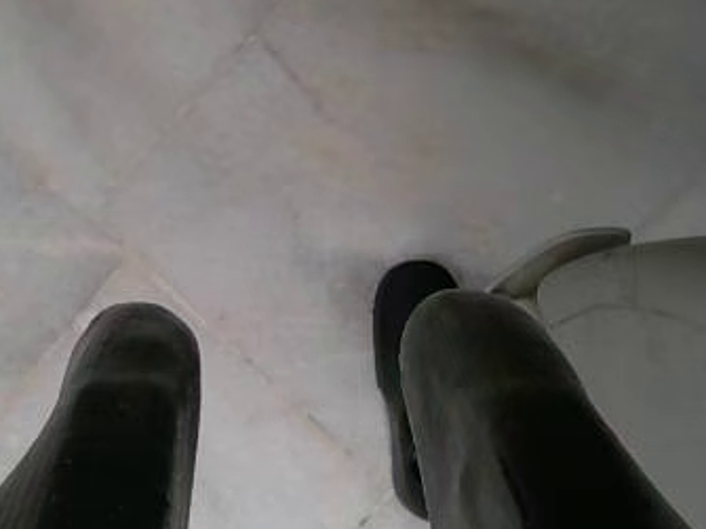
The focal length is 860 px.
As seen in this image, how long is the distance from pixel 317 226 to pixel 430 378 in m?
0.554

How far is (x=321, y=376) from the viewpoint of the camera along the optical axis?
2.114ft

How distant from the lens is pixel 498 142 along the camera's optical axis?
652mm

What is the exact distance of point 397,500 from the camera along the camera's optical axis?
653 millimetres

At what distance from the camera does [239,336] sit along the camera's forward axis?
639 millimetres

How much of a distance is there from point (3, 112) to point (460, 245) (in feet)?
1.178

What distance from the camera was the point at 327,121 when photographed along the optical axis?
64.2cm

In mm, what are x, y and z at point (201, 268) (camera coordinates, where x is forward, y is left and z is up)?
(636, 115, -3)

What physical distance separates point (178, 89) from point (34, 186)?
13.1 centimetres

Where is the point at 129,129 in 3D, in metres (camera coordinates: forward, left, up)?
(0.630, 0.169, 0.102)

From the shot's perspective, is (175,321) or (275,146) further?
(275,146)

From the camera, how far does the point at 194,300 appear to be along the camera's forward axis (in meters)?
0.636

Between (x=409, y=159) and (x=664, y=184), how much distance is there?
0.189m

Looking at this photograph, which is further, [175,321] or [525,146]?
[525,146]

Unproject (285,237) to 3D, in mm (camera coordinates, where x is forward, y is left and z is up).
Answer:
(640, 52, 20)

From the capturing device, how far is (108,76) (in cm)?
62.8

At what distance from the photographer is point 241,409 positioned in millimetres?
641

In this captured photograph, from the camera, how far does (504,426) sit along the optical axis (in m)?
0.074

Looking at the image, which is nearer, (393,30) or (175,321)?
(175,321)

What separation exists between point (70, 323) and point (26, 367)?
4.9 centimetres

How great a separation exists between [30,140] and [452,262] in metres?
0.331
